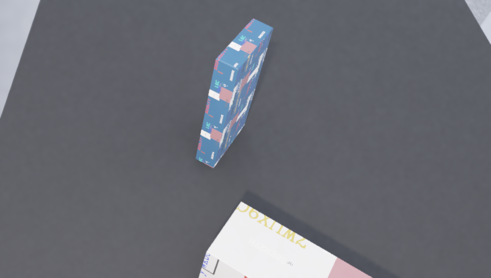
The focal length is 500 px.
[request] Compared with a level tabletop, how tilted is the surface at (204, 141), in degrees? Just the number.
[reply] 90
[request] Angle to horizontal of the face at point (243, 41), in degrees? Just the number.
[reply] 0
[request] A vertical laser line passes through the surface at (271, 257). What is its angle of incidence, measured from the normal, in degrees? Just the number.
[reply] 0
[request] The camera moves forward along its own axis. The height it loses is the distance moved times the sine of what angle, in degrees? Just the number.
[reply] 48
